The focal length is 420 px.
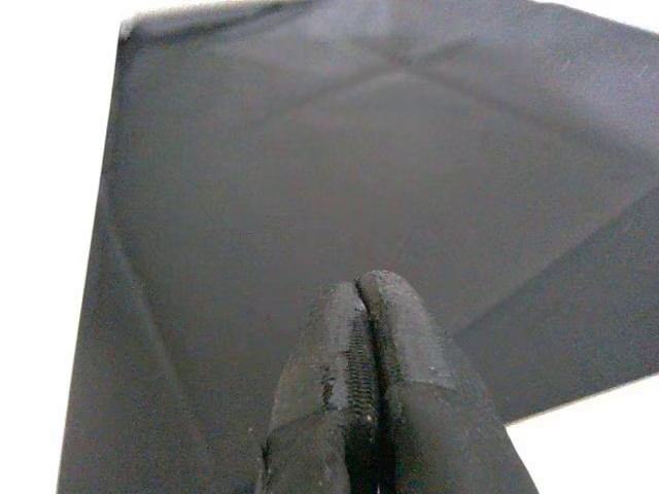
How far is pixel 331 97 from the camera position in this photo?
0.375 m

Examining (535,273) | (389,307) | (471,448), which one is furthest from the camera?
(535,273)

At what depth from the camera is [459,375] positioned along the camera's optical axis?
6.3 cm

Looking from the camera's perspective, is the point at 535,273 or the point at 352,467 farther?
the point at 535,273

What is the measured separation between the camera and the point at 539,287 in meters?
0.210

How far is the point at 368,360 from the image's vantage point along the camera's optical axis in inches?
2.63

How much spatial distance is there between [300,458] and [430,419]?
18 millimetres

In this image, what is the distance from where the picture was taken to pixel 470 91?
37.0 centimetres

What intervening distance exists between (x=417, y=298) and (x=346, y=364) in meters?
0.023

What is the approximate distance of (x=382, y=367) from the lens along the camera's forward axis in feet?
0.216

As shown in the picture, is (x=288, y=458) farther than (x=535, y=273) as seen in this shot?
No

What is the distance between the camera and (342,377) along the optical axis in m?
0.063

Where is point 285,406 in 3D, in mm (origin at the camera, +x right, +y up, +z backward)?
(-7, -24, -63)

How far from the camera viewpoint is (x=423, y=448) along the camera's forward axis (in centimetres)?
5.4

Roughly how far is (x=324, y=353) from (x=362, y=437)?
1.4cm

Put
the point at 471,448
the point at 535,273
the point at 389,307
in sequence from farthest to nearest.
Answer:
the point at 535,273, the point at 389,307, the point at 471,448

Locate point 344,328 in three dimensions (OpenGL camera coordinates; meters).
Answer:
(0.002, -0.014, -0.072)

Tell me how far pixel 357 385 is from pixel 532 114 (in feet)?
1.111

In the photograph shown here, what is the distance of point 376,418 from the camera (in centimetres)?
6.0

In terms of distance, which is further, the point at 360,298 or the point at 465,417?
the point at 360,298

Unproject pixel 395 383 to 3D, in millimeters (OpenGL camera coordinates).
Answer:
(9, -20, -62)
